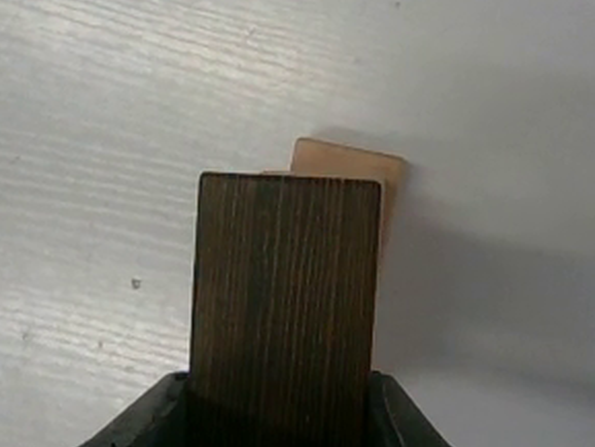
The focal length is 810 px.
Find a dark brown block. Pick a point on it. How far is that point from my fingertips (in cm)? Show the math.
Where the fingertips would meet: at (278, 395), depth ≈ 14.9 cm
Dark brown block: at (287, 349), depth ≈ 13.2 cm
Ahead = object depth − fingertip depth = 13.2 − 14.9 = -1.7 cm
Right of the fingertips ≈ 0.2 cm
Down from the fingertips ≈ -1.0 cm
Total distance = √(ahead² + right² + down²) = √((-1.7)² + 0.2² + (-1.0)²) = 2.0 cm
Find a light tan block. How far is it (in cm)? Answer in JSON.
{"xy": [344, 159], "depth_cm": 22.2}
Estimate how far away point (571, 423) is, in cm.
23.7
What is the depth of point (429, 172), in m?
0.23
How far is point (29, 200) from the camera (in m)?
0.25
